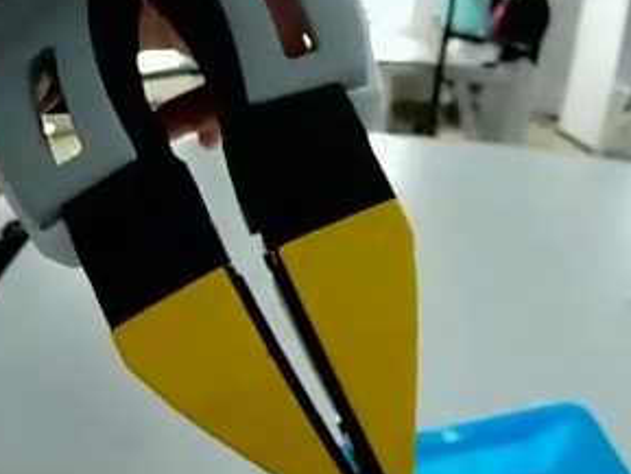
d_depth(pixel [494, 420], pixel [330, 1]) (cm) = 10
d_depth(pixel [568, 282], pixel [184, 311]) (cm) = 30
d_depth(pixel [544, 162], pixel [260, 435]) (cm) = 62
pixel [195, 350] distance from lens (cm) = 8
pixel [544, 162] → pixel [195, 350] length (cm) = 76
